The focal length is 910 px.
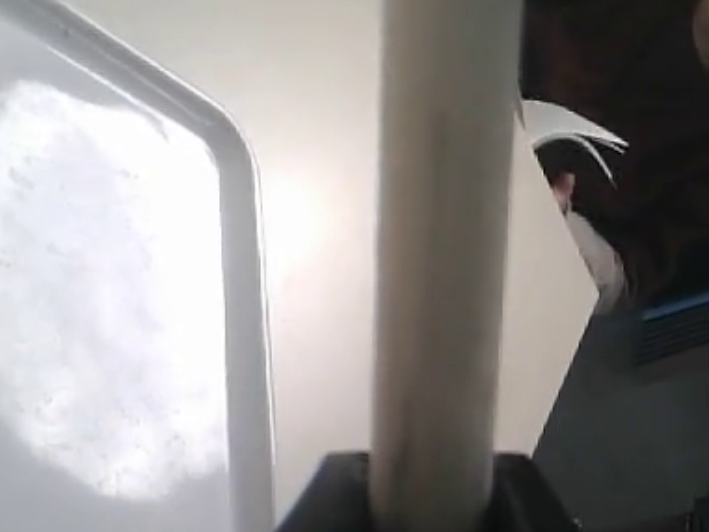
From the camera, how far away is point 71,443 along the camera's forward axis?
315 mm

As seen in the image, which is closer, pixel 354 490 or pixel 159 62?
pixel 354 490

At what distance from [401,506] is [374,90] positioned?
55.4cm

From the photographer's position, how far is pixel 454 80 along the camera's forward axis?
0.260 feet

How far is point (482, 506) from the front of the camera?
9.1 cm

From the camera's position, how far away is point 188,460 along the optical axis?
1.165 ft

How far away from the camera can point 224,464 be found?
0.37 metres

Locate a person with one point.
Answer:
(708, 38)

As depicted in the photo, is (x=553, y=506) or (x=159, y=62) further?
(x=159, y=62)

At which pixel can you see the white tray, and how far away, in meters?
(38, 335), 0.321 meters

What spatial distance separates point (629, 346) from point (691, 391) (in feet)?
1.90

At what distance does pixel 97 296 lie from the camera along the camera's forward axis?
1.143 ft

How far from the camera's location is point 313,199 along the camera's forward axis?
504 mm

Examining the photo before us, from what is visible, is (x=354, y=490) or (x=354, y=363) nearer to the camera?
(x=354, y=490)

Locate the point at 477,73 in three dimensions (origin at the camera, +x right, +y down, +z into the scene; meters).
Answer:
(0.011, -0.017, 0.079)

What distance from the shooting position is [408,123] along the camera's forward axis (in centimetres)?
8.1

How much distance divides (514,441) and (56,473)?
1.195 feet

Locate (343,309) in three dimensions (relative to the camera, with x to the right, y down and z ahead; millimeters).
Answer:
(-6, 23, 488)

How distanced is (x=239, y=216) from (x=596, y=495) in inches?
85.98
